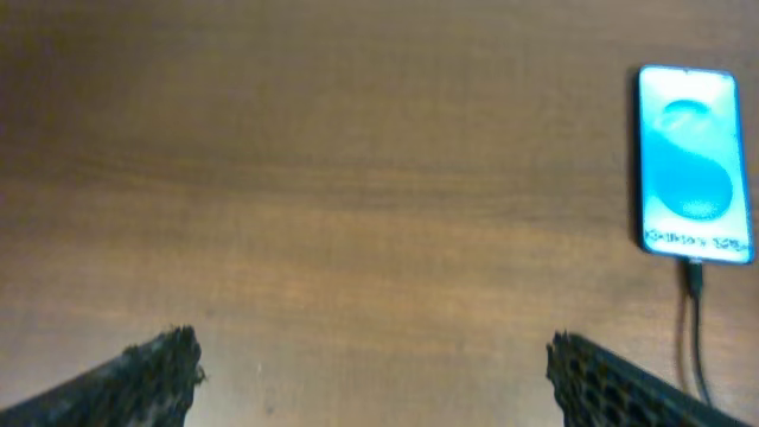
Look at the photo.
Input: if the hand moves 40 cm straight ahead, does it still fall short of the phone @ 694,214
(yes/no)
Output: No.
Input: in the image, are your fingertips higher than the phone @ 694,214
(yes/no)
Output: No.
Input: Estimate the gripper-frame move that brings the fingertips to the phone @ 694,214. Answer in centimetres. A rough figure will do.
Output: Right by 23 cm, down by 5 cm and forward by 19 cm.
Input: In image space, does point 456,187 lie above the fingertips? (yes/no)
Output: Yes.
